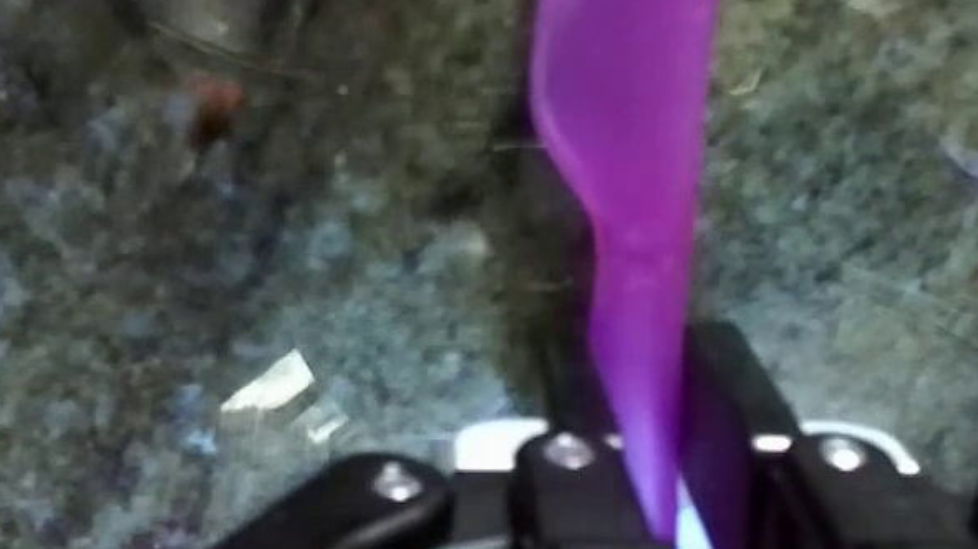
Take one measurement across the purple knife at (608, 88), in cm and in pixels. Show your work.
Actual size ≈ 2.2 cm
Edges: (531, 79), (704, 100)
Apparent size = √((704 - 531)² + (100 - 79)²) = 174 px
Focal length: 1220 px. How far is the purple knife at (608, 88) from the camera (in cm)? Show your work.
Depth = focal length · actual size / apparent size = 1220 · 2.2 / 174 = 15.4 cm
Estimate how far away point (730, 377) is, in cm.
14.9
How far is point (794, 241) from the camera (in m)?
0.171
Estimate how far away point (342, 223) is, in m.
0.166
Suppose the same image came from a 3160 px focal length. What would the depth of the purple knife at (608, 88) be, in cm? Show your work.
Depth = focal length · actual size / apparent size = 3160 · 2.2 / 174 = 40.0 cm
